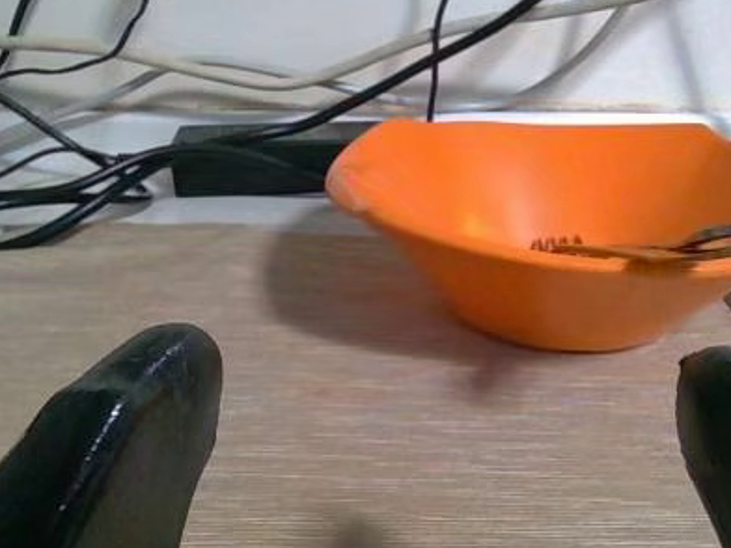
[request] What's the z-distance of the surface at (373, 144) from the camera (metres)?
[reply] The surface at (373, 144) sits about 0.337 m away.
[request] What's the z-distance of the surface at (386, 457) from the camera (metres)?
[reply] The surface at (386, 457) sits about 0.215 m away.
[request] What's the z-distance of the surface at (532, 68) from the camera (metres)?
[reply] The surface at (532, 68) sits about 0.502 m away.
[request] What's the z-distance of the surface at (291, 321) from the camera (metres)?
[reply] The surface at (291, 321) sits about 0.298 m away.
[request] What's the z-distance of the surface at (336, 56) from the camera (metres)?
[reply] The surface at (336, 56) sits about 0.488 m away.
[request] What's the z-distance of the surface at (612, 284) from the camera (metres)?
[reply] The surface at (612, 284) sits about 0.211 m away.
